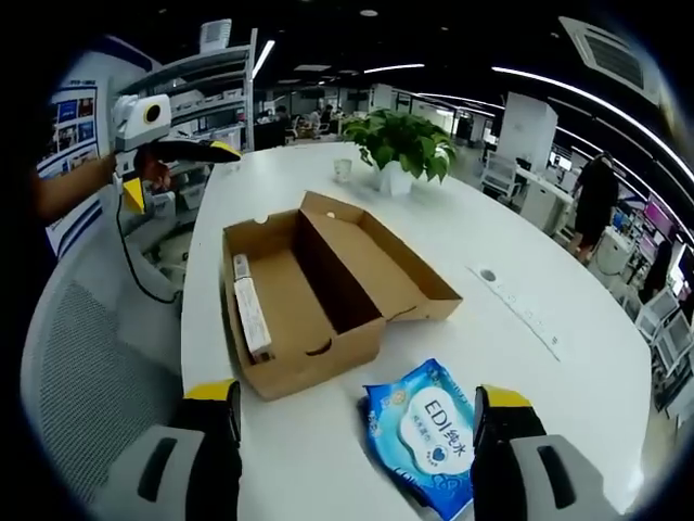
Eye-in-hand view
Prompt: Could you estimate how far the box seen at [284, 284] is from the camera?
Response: 38.3 centimetres

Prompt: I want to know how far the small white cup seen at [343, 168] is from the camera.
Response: 77.9 centimetres

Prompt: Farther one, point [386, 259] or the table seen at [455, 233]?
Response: The table seen at [455, 233]

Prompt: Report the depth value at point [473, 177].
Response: 375.1 centimetres

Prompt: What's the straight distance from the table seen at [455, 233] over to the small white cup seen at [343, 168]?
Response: 47.4 centimetres

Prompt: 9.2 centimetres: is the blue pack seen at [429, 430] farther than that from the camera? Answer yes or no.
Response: Yes

